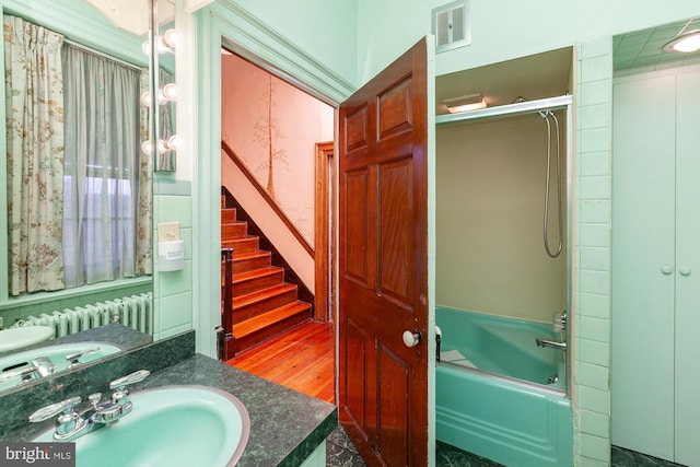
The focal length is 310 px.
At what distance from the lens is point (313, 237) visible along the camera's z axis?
12.4 ft

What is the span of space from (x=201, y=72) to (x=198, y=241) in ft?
1.87

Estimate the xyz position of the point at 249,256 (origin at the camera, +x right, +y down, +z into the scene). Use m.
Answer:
(-1.21, 0.28, 3.78)

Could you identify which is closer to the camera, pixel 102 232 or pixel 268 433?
pixel 268 433

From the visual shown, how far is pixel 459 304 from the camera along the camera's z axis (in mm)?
2648

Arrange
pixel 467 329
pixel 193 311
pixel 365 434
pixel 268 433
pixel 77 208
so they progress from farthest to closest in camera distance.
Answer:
pixel 467 329 → pixel 365 434 → pixel 193 311 → pixel 77 208 → pixel 268 433

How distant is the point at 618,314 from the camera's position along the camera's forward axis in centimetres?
165

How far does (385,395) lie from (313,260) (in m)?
2.51

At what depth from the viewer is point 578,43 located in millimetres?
1379

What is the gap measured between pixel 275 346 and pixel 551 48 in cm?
302

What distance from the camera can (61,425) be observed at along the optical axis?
654mm

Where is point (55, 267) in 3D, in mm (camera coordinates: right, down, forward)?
(-800, 92, 845)

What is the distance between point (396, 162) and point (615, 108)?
1312 mm

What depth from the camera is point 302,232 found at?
3.83 meters

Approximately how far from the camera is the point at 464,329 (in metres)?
2.53

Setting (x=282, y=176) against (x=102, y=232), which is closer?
(x=102, y=232)

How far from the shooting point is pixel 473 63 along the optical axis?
5.24 ft

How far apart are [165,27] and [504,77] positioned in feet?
5.35

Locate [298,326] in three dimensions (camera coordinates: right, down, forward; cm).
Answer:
(-59, 106, 355)

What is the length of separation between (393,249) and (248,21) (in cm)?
107

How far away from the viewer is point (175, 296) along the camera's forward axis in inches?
39.9

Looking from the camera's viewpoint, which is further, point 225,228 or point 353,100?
point 225,228

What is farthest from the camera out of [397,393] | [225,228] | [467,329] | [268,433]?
[225,228]
